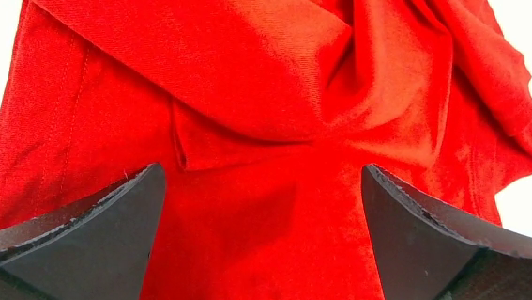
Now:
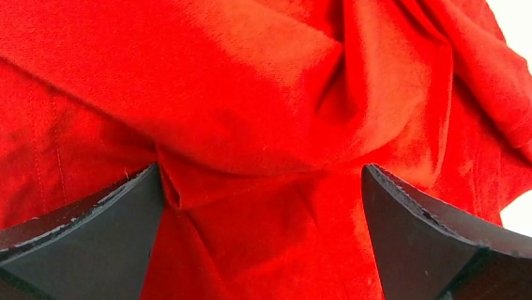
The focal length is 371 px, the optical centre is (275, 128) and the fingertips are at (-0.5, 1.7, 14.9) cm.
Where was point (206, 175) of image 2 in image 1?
[219, 138]
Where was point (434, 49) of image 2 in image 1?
[436, 39]
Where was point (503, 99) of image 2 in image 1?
[499, 89]
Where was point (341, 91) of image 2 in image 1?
[349, 69]
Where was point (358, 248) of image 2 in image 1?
[360, 221]
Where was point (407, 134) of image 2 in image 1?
[409, 116]
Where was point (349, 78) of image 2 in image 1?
[358, 57]
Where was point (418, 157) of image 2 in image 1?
[419, 138]
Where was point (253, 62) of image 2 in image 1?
[275, 34]
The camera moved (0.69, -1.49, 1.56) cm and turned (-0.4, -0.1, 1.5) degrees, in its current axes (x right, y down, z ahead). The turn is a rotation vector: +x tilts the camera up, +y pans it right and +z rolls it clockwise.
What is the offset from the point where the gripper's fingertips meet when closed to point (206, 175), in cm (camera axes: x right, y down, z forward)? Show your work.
Match in image 1: (219, 138)
Lens distortion: small
With the camera's turn undone = (219, 138) rotated by (0.4, 0.1, -1.5) degrees = (220, 137)
Shift in y = 137 − 175 = -38 px
Pixels from centre = 137 − 128 = 9 px
Depth = (focal length × move down − pixels from centre × move ahead) ÷ shift = (371 × (-1.49) − 9 × 1.56) ÷ (-38) = (-552.79 − 14.04) ÷ (-38) = -566.83 ÷ (-38) = 14.9 cm
Right of the camera = (x − centre x) × depth ÷ focal length = (206 − 275) × 14.9 ÷ 371 = -2.8 cm
Down from the camera = (y − centre y) × depth ÷ focal length = (175 − 128) × 14.9 ÷ 371 = 1.9 cm
From the fingertips = (right, down, depth) − fingertips = (-2.8, 1.9, 14.9) − (-0.5, 1.7, 14.9) = (-2.3, 0.2, 0.0) cm
Between the fingers? maybe
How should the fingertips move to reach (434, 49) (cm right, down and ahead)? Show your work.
Match in image 1: (436, 39)
Lens distortion: small
With the camera's turn undone = (436, 39) rotated by (0.4, 0.1, -1.5) degrees = (435, 32)
Shift in y = 32 − 49 = -17 px
Pixels from centre = 32 − 128 = -96 px
Depth = (focal length × move down − pixels from centre × move ahead) ÷ shift = (371 × (-1.49) − (-96) × 1.56) ÷ (-17) = (-552.79 − (-149.76)) ÷ (-17) = -403.03 ÷ (-17) = 23.7 cm
Right of the camera ≈ 10.3 cm
Down from the camera ≈ -5.1 cm
From the fingertips = (right, down, depth) − fingertips = (10.3, -5.1, 23.7) − (-0.5, 1.7, 14.9) = (10.8, -6.8, 8.8) cm
Between the fingers? no
